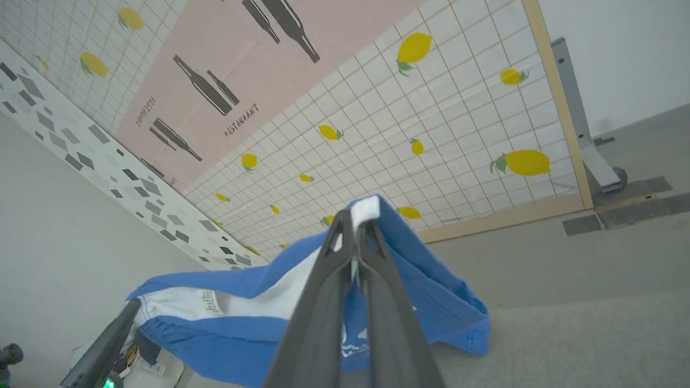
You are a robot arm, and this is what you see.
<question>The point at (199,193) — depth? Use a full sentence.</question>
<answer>The estimated depth of the point at (199,193) from the camera is 105.8 cm.</answer>
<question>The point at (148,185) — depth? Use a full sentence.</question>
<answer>The estimated depth of the point at (148,185) from the camera is 113.0 cm.</answer>
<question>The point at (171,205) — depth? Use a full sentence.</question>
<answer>The estimated depth of the point at (171,205) from the camera is 118.7 cm.</answer>
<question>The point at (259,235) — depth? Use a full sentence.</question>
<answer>The estimated depth of the point at (259,235) from the camera is 115.0 cm.</answer>
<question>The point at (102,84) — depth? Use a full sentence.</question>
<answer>The estimated depth of the point at (102,84) from the camera is 81.0 cm.</answer>
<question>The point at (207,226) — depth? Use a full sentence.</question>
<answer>The estimated depth of the point at (207,226) from the camera is 121.0 cm.</answer>
